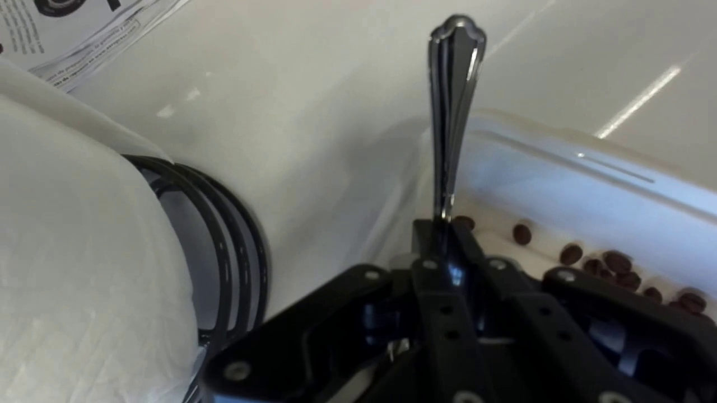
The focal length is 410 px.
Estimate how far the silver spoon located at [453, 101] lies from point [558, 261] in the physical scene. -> Approximately 11.7cm.
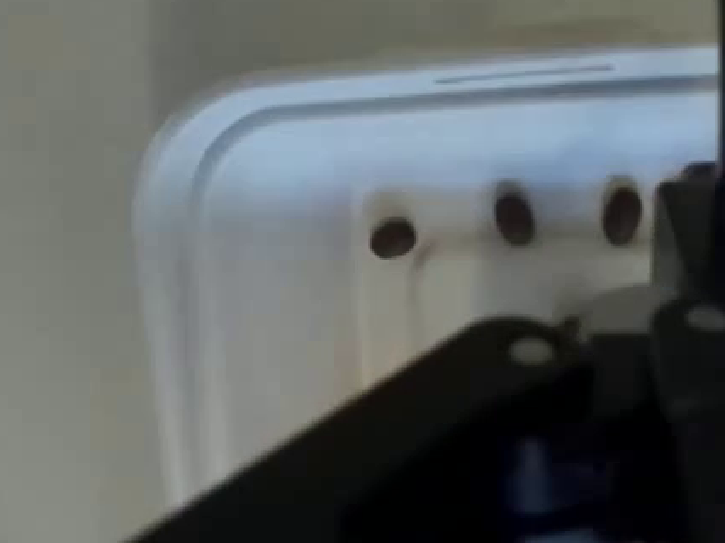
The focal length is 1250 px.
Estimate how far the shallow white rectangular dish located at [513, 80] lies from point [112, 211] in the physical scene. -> Approximately 13.9cm.
